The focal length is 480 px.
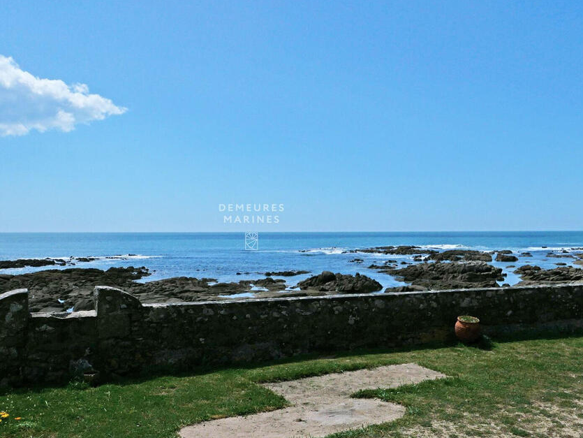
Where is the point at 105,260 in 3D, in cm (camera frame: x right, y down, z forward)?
(-3000, 673, 7459)

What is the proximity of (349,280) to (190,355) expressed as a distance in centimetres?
2542

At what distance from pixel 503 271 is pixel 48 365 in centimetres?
4909

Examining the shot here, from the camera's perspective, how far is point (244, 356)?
880cm

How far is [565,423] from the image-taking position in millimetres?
5963

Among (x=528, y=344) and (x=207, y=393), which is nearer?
(x=207, y=393)

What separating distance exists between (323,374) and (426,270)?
39.1 m

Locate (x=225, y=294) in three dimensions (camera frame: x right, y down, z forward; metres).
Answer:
(-4.55, 5.22, 32.51)

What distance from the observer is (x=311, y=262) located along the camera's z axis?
6730cm

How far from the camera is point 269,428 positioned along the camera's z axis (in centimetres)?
576

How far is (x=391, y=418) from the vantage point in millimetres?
6119

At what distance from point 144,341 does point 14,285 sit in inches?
1313

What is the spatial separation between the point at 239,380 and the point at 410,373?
2.88 metres

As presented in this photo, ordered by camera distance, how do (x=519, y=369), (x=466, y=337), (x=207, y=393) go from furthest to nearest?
(x=466, y=337)
(x=519, y=369)
(x=207, y=393)

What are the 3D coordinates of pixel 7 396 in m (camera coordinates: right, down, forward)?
(-4.14, 2.59, 6.61)

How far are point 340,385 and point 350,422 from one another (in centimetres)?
161

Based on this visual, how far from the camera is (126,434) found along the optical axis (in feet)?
17.6

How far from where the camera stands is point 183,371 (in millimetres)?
8180

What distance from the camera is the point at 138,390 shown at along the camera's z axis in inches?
278

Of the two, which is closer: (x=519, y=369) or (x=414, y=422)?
(x=414, y=422)

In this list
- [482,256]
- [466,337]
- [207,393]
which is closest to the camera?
[207,393]

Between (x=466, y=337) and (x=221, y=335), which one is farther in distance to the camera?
(x=466, y=337)

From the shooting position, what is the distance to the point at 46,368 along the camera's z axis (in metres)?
7.42
